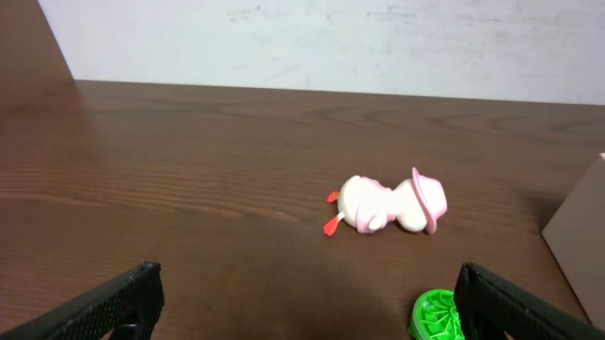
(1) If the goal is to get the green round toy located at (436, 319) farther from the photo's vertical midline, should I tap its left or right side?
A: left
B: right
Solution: A: left
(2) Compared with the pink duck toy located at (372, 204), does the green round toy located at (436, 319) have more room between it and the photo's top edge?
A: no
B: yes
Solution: B: yes
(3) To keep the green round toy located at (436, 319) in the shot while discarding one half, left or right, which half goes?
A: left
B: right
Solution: A: left
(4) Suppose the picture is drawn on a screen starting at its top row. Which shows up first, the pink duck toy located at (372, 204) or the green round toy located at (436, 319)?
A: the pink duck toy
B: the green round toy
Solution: A: the pink duck toy
